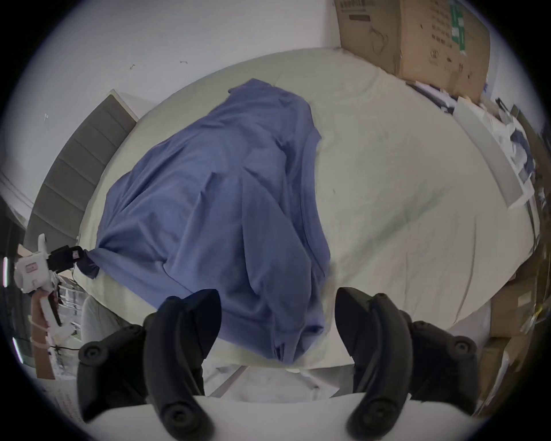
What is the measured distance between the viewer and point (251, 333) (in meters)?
0.156

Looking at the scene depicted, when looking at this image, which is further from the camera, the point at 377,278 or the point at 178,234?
the point at 178,234

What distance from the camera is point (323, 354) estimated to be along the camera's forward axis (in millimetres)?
123

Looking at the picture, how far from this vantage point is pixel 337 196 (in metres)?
0.179

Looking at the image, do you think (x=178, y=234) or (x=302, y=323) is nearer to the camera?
(x=302, y=323)

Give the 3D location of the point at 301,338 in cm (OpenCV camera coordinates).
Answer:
(2.7, 12.3, 14.1)

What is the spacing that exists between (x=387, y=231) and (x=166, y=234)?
0.326 metres

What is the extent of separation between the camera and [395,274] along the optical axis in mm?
132

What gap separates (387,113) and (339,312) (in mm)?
335

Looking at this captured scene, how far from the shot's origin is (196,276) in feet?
0.653

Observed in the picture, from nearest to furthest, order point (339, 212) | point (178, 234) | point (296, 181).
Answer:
point (339, 212)
point (296, 181)
point (178, 234)

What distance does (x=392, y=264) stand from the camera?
0.448ft

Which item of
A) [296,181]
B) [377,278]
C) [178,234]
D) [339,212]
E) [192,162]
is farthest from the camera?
[192,162]

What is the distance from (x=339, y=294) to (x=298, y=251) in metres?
0.073

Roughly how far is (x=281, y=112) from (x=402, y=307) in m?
0.359

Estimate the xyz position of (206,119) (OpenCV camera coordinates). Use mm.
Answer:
(-172, -252, 333)

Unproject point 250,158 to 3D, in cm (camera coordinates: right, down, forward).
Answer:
(-3.9, -9.8, 24.4)

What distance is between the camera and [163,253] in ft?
0.771

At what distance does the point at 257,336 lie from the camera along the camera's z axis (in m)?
0.154

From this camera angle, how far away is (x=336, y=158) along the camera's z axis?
19.8 centimetres

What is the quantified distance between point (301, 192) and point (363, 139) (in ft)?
0.437

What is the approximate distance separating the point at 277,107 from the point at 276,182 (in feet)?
0.629

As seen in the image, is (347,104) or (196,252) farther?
(347,104)
